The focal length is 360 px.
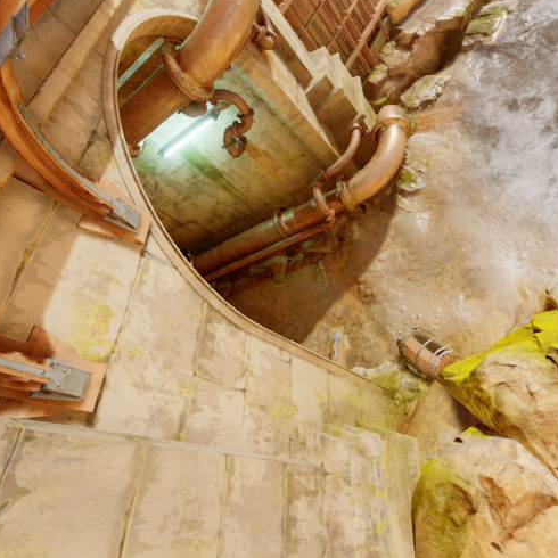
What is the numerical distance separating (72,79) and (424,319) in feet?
17.5

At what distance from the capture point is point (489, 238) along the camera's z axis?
5844mm

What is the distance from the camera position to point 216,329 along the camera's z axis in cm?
303

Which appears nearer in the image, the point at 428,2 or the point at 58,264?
the point at 58,264

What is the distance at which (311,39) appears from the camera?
284 inches

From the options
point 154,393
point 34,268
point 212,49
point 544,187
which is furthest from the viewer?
point 544,187

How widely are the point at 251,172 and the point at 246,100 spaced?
1.55m

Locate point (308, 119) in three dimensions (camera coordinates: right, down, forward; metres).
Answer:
(0.51, -2.76, 6.11)

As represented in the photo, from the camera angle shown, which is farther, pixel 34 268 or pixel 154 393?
pixel 154 393

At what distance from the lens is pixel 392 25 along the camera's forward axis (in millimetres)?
8368

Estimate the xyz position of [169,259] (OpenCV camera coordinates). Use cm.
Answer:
(-84, -16, 286)

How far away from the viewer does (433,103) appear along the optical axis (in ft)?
25.5

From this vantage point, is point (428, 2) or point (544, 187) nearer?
point (544, 187)

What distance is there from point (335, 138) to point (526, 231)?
3.72m

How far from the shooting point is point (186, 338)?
2766 mm

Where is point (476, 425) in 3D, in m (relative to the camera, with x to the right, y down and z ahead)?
(2.32, 1.70, 4.24)

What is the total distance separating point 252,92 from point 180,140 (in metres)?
1.56

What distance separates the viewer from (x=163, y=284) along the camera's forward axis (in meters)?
2.75

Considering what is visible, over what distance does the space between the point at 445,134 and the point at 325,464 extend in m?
6.85

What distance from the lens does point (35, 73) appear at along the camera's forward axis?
96.7 inches

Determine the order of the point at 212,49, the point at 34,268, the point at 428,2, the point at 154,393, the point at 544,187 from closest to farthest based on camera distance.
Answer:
the point at 34,268, the point at 154,393, the point at 212,49, the point at 544,187, the point at 428,2

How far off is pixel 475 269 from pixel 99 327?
213 inches

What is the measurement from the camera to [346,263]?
7.24 m
